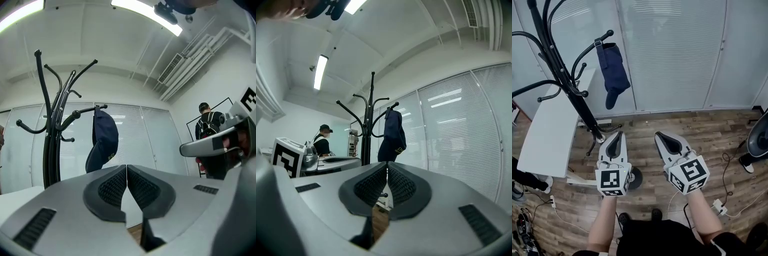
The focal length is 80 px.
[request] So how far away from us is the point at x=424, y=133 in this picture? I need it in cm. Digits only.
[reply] 108.9
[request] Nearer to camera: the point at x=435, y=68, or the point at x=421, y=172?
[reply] point at x=421, y=172
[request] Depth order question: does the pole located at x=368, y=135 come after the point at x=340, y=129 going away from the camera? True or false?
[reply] False
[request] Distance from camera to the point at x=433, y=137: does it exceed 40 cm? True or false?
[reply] True
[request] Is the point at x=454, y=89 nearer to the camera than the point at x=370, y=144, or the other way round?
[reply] point at x=370, y=144
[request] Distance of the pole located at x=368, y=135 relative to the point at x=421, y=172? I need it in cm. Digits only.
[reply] 35.5
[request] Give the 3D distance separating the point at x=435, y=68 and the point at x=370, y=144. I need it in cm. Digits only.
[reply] 176.3
